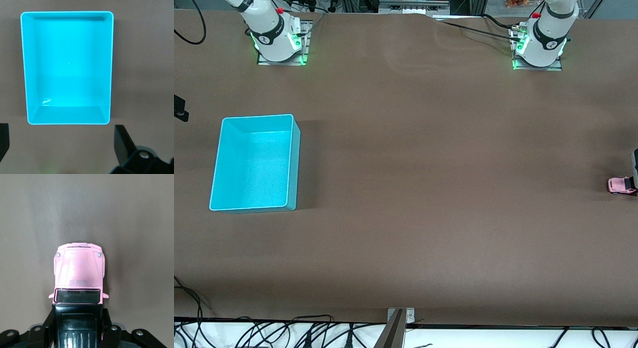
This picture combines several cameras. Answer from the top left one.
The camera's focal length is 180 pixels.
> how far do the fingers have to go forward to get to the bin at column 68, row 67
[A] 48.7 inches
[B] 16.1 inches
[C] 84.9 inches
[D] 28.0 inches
[B] 16.1 inches
